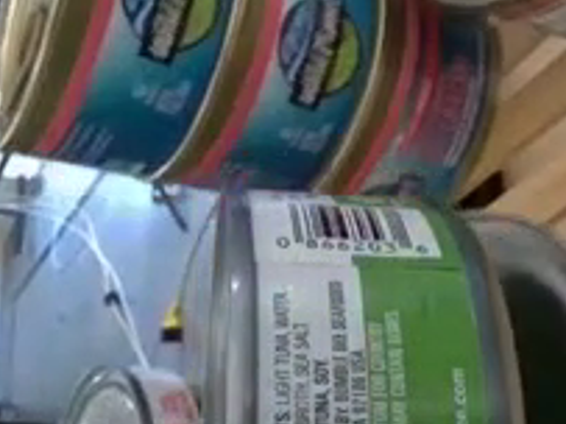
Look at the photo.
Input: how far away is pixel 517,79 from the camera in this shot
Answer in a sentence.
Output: Measured from the camera, pixel 517,79 is 25.6 cm away.
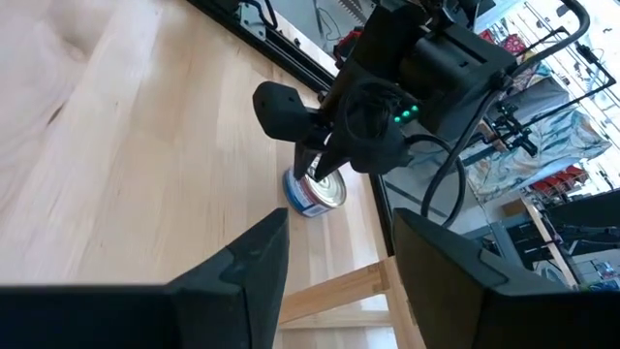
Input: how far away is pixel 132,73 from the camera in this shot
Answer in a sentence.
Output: Measured from the camera, pixel 132,73 is 34.6 cm away.
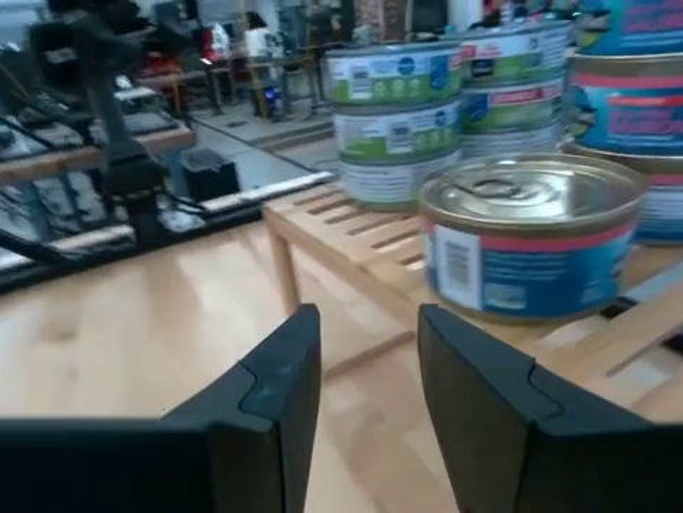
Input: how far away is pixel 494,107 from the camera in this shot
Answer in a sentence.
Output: Measured from the camera, pixel 494,107 is 32.1 cm away.
